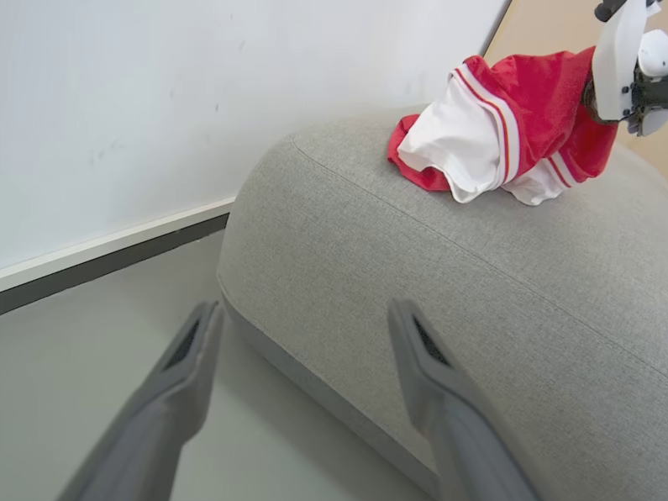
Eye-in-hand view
How far do you reckon pixel (501, 200) is from the striped garment located at (497, 128)?
The distance of pixel (501, 200) from the striped garment located at (497, 128) is about 0.07 metres.

Going by depth from the camera, is pixel (293, 2) the nearer one relative to the striped garment located at (497, 128)?
No

I want to know how far pixel (294, 77) is from pixel (308, 414).
The distance of pixel (294, 77) from pixel (308, 414) is about 0.59 metres.

Has pixel (293, 40) got more than 0.5 metres of space between it and the camera?
Yes

Give me the range from the camera to pixel (294, 77).
The distance between the lens and pixel (294, 77) is 0.78 metres.

